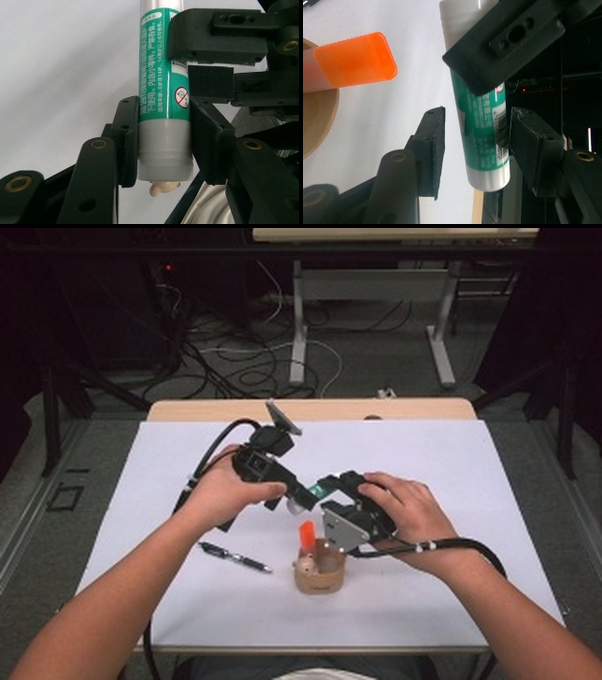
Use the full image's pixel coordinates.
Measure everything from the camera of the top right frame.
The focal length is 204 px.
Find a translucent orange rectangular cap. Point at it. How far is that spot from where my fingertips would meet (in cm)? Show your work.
Where the fingertips would meet: pixel (475, 123), depth ≈ 11.2 cm
Translucent orange rectangular cap: pixel (351, 61), depth ≈ 10.1 cm
Forward = object depth - fingertip depth = 10.1 - 11.2 = -1.1 cm
Right of the fingertips ≈ -6.3 cm
Down from the fingertips ≈ -3.2 cm
Straight-line distance = √(forward² + right² + down²) = √((-1.1)² + (-6.3)² + (-3.2)²) = 7.2 cm
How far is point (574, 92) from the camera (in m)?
1.974
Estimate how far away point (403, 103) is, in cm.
28.0
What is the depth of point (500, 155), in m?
0.102
